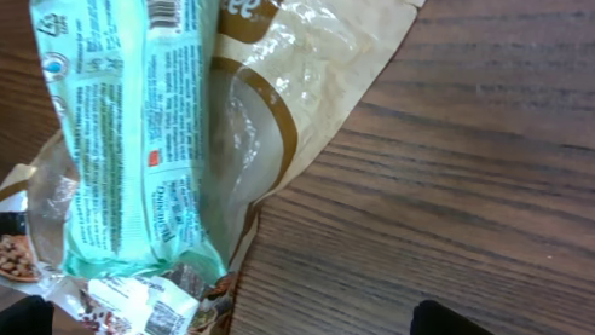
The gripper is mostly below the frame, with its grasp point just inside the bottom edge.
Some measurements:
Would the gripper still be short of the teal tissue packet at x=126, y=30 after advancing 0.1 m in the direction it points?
No.
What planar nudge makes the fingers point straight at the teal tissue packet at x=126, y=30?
Left: 0.044 m and up: 0.059 m.
